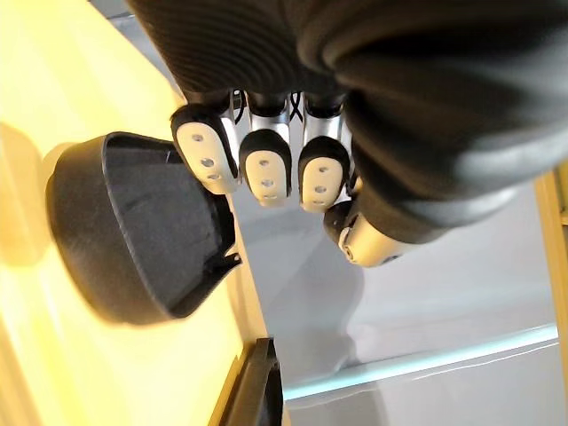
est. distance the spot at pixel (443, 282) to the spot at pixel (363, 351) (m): 0.352
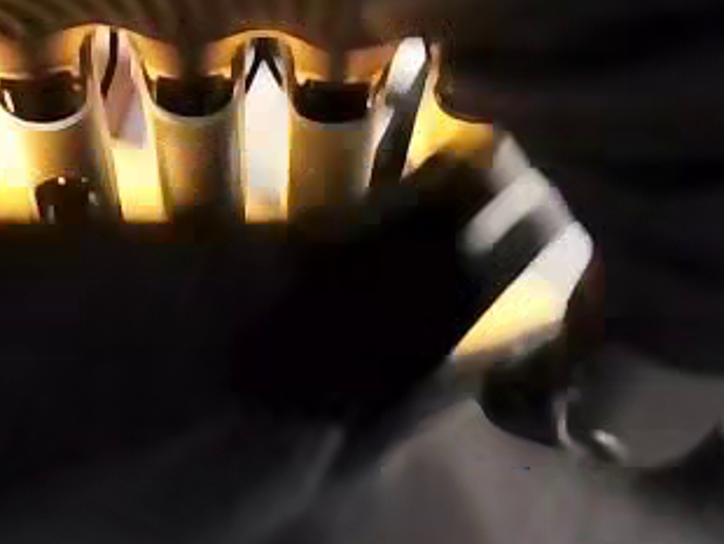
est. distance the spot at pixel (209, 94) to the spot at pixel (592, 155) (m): 0.051
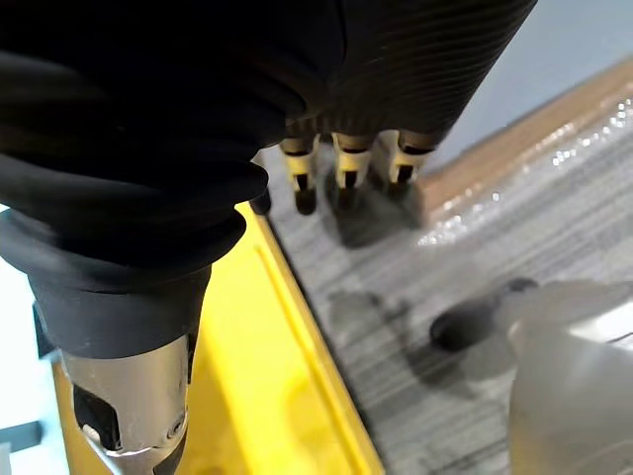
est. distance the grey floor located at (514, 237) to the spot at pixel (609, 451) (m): 0.456
